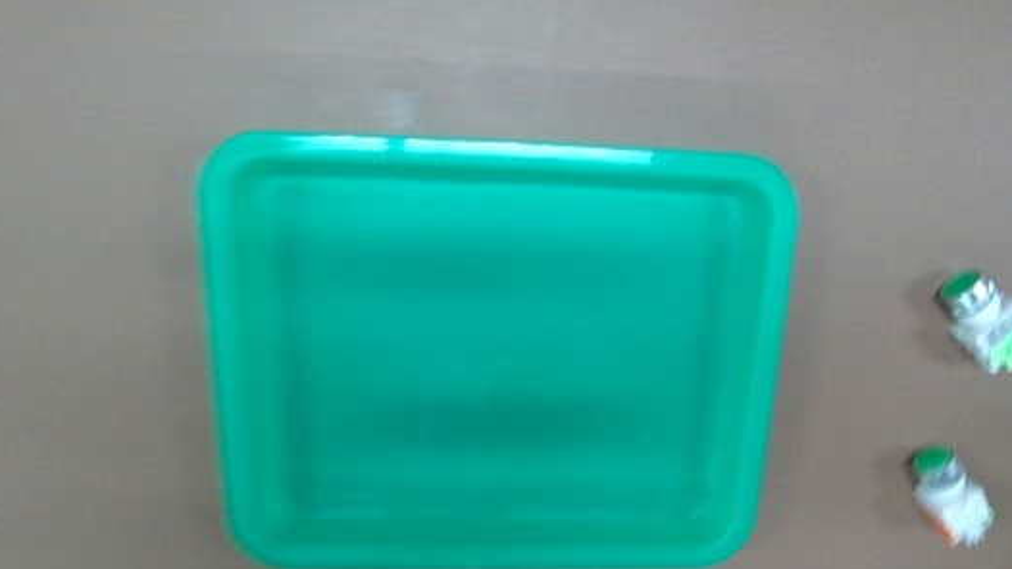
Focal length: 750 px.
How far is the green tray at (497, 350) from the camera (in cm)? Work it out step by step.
Real span ≈ 32.7 cm
Edges: (212, 349), (775, 364)
Span in pixels = sqrt((775 - 212)^2 + (364 - 349)^2) = 563 px
Distance from the camera = focal length * real span / span in pixels = 750 * 32.7 / 563 = 43.6 cm
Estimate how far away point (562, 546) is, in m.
0.48
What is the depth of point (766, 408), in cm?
45.9
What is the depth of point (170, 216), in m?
0.42
